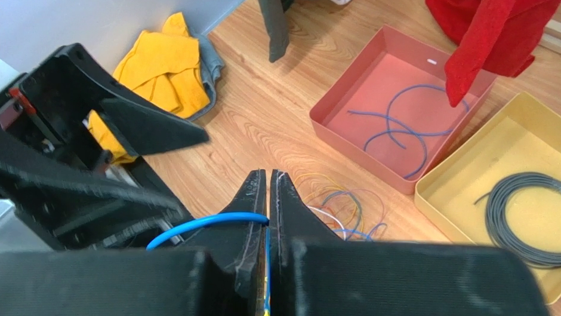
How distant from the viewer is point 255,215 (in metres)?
0.096

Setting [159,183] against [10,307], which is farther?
[159,183]

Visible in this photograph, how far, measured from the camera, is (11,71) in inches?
9.22

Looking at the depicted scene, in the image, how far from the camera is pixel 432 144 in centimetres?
57.1

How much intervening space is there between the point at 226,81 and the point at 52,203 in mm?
523

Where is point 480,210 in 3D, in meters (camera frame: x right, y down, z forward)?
(0.264, 0.069, 0.522)

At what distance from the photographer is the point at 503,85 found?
58.5 centimetres

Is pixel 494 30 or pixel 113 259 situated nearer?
pixel 113 259

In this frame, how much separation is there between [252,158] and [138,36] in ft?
1.138

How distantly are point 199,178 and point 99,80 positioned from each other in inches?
15.09

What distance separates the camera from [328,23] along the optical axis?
0.709 metres

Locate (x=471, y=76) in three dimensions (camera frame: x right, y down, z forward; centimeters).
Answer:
(18.4, -7.9, 37.1)

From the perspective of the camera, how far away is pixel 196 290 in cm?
3.6

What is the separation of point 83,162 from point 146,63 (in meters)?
0.461

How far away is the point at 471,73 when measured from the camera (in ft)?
1.214

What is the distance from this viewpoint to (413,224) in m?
0.536

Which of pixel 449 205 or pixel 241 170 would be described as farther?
pixel 241 170
